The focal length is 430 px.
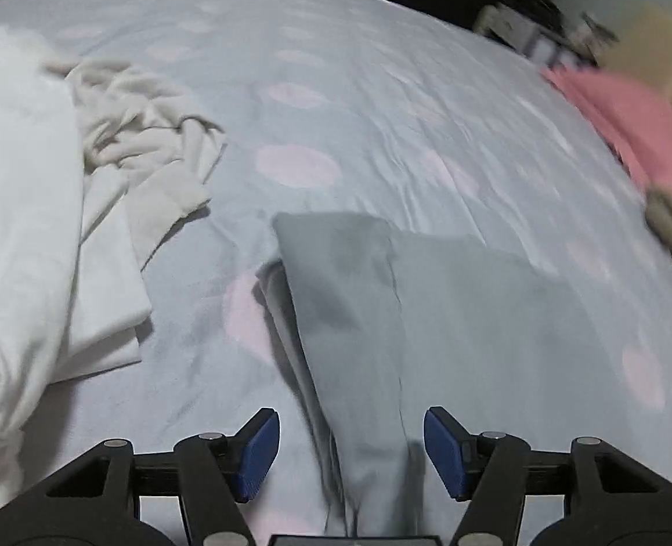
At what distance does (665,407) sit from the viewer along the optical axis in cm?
29.9

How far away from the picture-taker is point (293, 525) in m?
0.166

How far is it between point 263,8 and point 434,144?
505 mm

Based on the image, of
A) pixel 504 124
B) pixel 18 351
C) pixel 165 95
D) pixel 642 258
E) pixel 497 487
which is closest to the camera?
pixel 497 487

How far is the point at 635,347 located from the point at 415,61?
2.062 ft

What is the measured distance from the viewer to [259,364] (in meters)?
0.218

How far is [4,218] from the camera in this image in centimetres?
17.4

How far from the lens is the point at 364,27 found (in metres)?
0.823

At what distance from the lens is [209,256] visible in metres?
0.256

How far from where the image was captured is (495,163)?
510 mm

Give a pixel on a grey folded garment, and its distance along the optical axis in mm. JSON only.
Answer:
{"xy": [352, 309], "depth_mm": 201}

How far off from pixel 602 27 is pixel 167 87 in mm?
2093

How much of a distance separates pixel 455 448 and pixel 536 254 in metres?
0.333

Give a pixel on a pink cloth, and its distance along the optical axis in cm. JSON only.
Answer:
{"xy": [660, 130], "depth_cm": 86.4}

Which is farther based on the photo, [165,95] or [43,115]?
[165,95]

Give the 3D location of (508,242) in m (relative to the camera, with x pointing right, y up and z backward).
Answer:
(0.160, 0.031, -0.383)

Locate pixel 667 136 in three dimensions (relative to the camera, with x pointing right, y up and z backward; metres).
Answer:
(0.852, 0.385, -0.848)

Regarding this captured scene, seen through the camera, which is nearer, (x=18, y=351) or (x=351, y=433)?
(x=18, y=351)

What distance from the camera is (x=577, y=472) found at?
0.244ft
